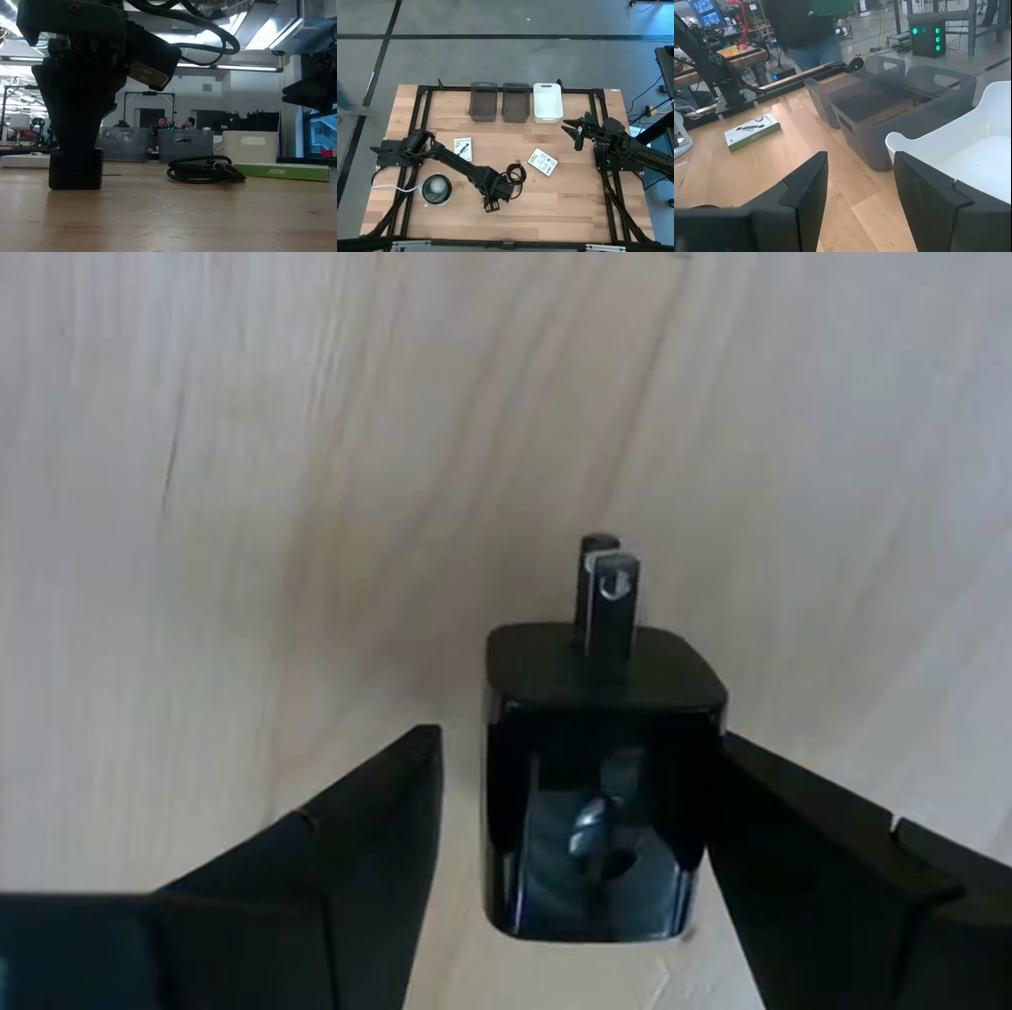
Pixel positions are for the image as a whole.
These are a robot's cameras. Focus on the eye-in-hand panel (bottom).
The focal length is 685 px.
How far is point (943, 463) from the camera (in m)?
0.11
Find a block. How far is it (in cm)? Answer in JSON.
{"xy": [603, 777], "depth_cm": 9.2}
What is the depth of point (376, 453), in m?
0.11
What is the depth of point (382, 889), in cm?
7.3
